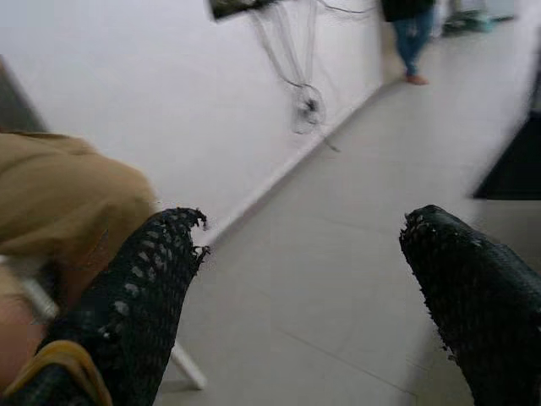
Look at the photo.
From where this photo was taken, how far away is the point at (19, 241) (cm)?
It's 53.7 centimeters away.

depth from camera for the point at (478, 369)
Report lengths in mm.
Around 68 millimeters.

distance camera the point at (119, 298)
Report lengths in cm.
Maybe 6.1 centimeters.

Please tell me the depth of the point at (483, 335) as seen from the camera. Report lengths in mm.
Looks like 66 millimeters.

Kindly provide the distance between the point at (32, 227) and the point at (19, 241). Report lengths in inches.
Best guess: 1.2 inches.

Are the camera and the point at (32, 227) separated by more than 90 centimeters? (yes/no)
No.

